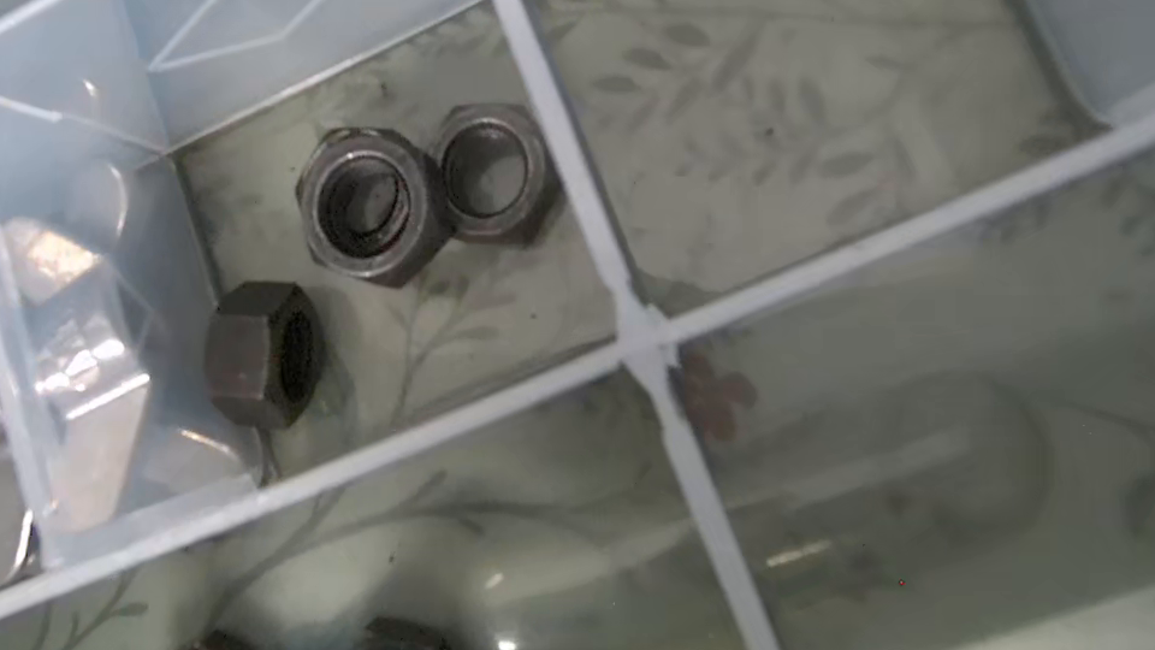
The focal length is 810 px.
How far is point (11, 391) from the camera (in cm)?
9.8
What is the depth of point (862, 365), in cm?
12.9
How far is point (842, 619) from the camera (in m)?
0.127
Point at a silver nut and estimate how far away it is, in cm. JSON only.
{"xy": [491, 153], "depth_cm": 14.2}
